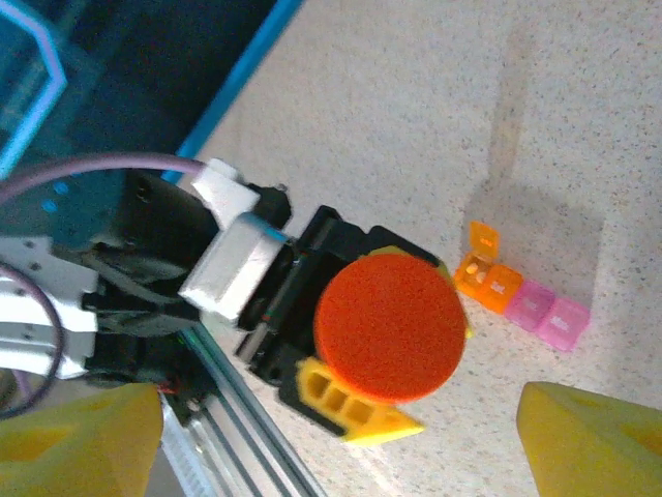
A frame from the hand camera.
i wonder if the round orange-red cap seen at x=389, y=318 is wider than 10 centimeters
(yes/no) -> No
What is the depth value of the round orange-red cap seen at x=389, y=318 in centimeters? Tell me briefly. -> Depth: 13.2 centimeters.
